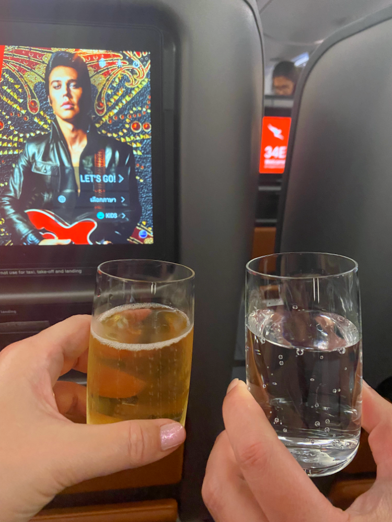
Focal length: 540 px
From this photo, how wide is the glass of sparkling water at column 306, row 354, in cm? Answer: 5.7 centimeters.
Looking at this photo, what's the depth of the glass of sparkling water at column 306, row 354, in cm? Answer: 25.3 centimeters.
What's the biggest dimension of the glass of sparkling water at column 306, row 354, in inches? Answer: 4.3 inches.
